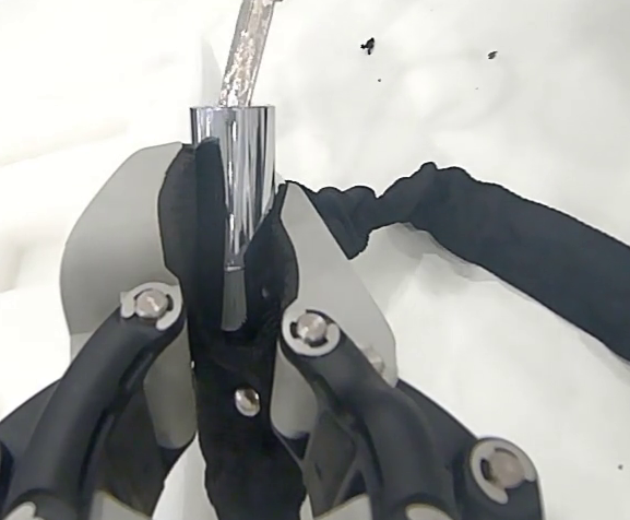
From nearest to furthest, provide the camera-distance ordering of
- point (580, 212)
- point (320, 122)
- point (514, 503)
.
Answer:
point (514, 503)
point (580, 212)
point (320, 122)

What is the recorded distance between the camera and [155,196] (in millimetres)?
91

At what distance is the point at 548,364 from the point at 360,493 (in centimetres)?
14.9

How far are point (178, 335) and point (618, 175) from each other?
0.752 feet

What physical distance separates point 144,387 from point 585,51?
1.001ft

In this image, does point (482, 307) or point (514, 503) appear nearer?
point (514, 503)

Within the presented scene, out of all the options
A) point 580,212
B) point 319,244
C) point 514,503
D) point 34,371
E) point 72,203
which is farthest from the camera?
point 72,203

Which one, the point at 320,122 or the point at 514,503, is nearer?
the point at 514,503

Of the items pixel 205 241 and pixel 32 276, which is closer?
pixel 205 241

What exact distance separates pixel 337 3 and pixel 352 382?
0.35 m

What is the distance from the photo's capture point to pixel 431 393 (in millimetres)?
205

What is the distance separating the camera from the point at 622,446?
0.18 metres

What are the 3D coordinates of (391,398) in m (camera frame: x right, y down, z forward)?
(0.011, 0.020, 0.082)

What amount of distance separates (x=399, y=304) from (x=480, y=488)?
152 millimetres

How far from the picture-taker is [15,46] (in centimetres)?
44.9

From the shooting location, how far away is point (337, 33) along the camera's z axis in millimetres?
351

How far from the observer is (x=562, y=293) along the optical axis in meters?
0.20

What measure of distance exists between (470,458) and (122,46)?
42.3 cm

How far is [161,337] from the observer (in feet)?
0.26

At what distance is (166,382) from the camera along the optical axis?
84mm

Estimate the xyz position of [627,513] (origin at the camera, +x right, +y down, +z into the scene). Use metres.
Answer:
(0.093, 0.076, 0.175)

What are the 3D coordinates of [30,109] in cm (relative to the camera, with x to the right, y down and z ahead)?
(-19.1, -10.0, 31.9)

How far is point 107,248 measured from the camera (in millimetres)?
84
